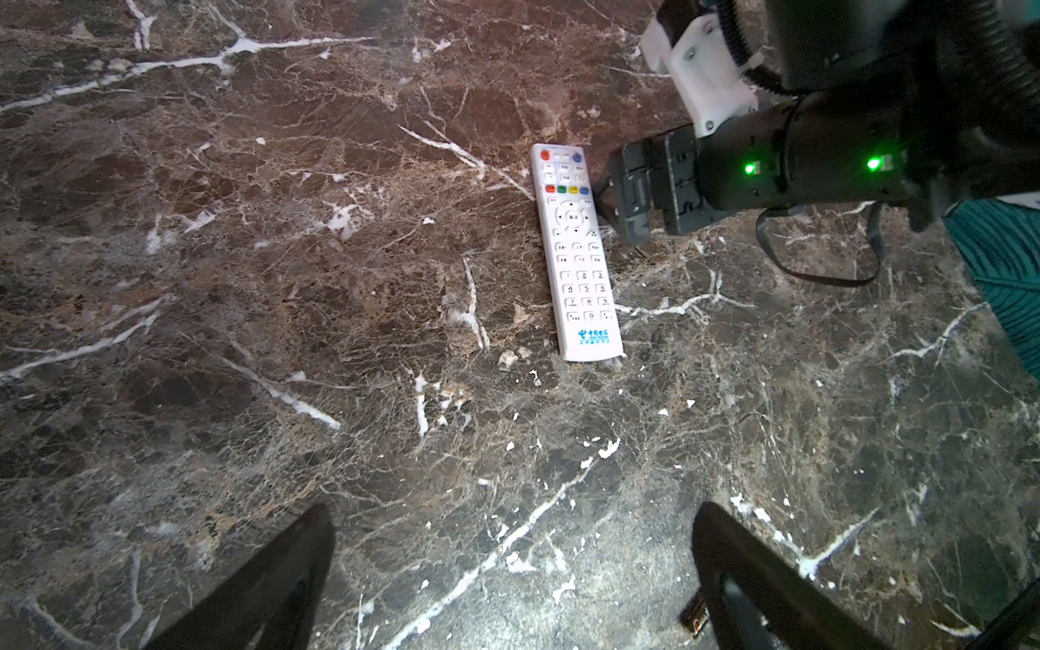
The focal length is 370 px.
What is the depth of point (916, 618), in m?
0.309
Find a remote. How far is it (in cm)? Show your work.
Location: (583, 299)
Endpoints: (553, 145), (593, 360)
Apparent size = √((593 - 553)² + (360 - 145)²) = 219 px
Actual size ≈ 18.4 cm
Distance from the camera = focal length × actual size / apparent size = 370 × 18.4 / 219 = 31.1 cm
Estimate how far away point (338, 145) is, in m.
0.294
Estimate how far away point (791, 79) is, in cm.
17.3
